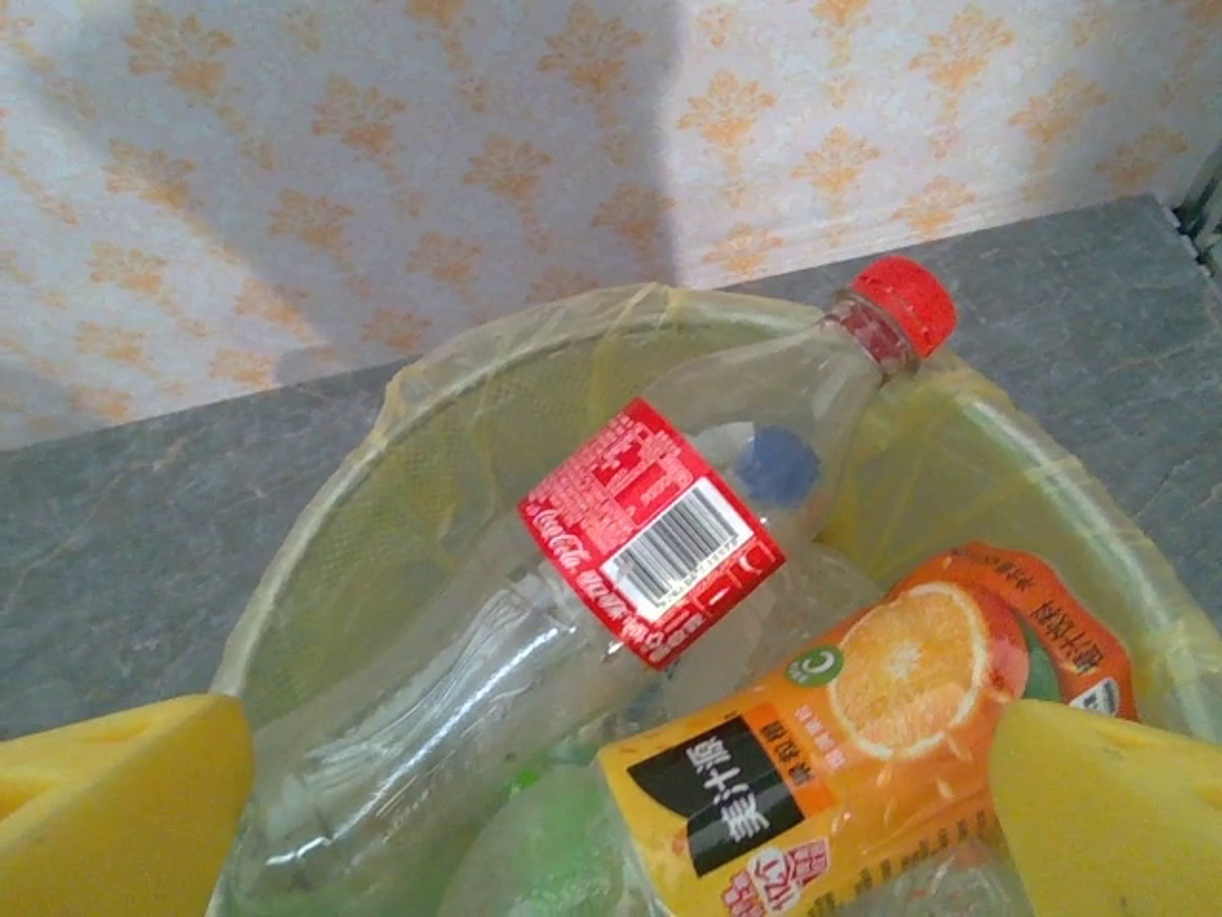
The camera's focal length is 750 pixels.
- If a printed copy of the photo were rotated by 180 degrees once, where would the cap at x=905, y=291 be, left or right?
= left
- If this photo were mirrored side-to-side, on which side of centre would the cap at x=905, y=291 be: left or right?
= left
